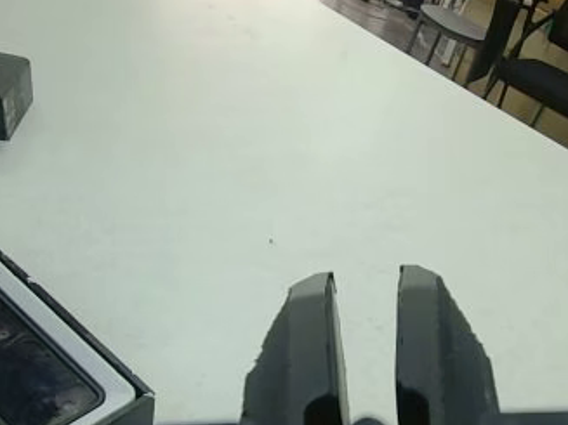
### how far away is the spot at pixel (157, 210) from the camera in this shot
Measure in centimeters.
~30.3 cm

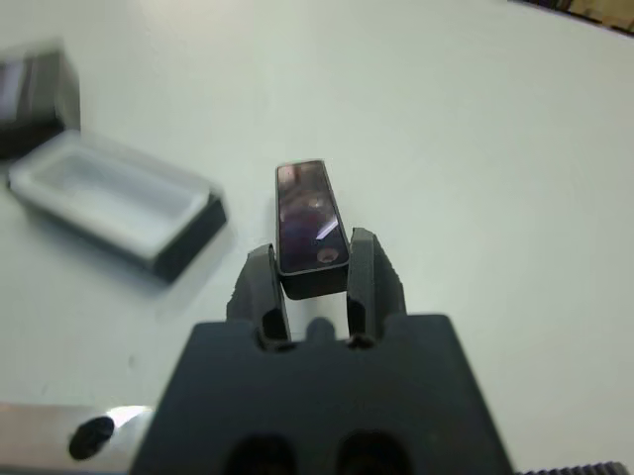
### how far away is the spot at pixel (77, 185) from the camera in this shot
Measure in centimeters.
~16.8 cm

